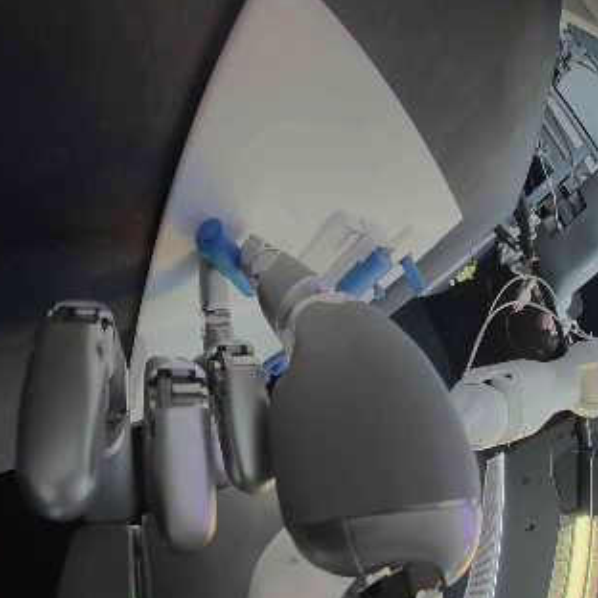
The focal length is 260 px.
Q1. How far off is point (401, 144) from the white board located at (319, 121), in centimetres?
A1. Just about 6.8 cm.

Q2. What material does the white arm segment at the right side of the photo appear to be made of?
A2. Hard plastic or painted metal

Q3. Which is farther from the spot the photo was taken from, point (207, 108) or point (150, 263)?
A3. It's point (150, 263).

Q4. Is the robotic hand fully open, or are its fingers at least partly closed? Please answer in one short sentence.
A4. The fingers of the robotic hand are at least partly closed.

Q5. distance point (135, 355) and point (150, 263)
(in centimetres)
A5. It's about 8.1 cm.

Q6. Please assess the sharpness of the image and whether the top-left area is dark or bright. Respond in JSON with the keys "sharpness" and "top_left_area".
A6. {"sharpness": "slightly soft", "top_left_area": "dark"}

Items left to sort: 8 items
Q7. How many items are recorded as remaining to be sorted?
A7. 8 items

